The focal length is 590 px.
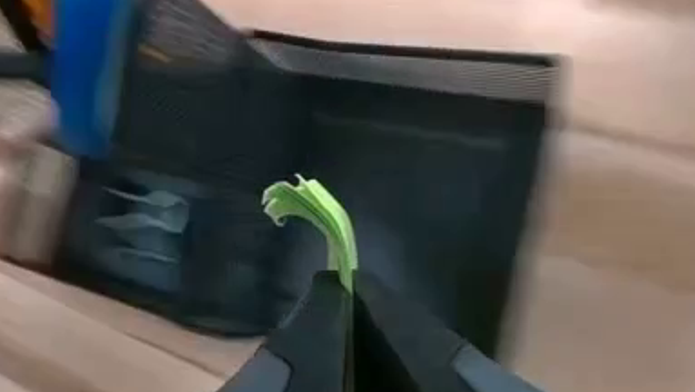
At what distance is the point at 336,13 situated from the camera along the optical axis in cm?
25.2

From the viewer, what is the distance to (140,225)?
24.7 centimetres

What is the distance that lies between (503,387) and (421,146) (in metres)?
0.17

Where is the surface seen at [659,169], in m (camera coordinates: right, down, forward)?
(0.105, -0.009, 0.210)

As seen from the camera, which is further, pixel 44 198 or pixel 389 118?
pixel 44 198

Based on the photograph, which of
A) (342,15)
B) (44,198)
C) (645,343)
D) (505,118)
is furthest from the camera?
(44,198)

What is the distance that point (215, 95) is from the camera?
19.8cm

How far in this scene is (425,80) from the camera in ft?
0.69

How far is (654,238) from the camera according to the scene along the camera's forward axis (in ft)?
0.68

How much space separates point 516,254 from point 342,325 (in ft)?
0.49

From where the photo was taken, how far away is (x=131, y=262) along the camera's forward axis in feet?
0.81

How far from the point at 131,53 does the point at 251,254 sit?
0.10 metres

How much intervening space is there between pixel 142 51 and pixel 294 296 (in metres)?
0.11

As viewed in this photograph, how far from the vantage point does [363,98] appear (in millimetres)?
238

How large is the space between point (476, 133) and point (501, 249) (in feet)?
0.14

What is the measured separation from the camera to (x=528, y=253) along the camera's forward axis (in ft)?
0.71

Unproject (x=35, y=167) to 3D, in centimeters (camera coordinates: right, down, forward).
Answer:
(-15.6, -1.4, 28.2)

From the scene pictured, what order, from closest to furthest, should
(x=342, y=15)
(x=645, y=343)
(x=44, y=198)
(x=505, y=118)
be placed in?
(x=645, y=343) < (x=505, y=118) < (x=342, y=15) < (x=44, y=198)

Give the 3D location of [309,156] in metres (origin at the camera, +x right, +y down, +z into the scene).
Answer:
(-0.016, -0.016, 0.241)

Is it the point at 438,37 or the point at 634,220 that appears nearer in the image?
the point at 634,220

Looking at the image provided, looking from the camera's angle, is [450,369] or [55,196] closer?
[450,369]

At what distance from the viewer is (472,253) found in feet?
0.72

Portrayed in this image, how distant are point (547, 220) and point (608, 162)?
2.9 centimetres
